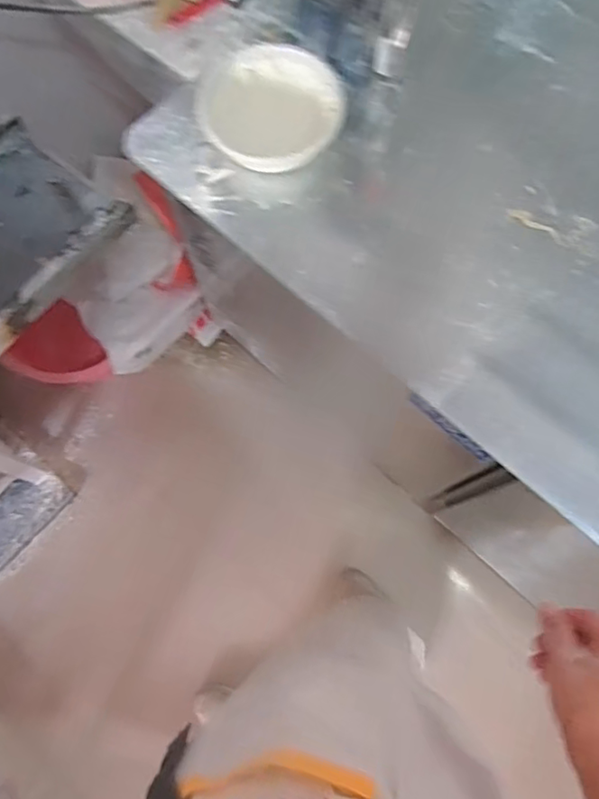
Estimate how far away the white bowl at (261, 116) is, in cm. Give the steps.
Opposite edges: (194, 108), (346, 108)
True span ≈ 21.7 cm
Span in the image = 346 − 194 = 152 px
Focal length ≈ 570 px
Depth = focal length × true span ÷ span in the image = 570 × 21.7 ÷ 152 = 81.4 cm
